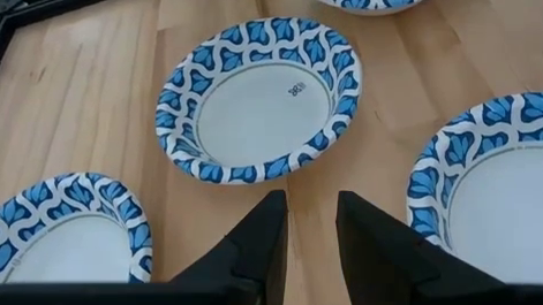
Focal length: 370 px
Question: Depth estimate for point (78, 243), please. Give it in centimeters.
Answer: 32.8 centimeters

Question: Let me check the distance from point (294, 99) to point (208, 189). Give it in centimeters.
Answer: 11.4 centimeters

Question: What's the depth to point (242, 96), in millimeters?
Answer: 371 millimeters

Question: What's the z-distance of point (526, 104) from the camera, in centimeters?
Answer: 24.7 centimeters

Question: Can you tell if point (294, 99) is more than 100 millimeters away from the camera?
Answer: yes

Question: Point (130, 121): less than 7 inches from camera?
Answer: no

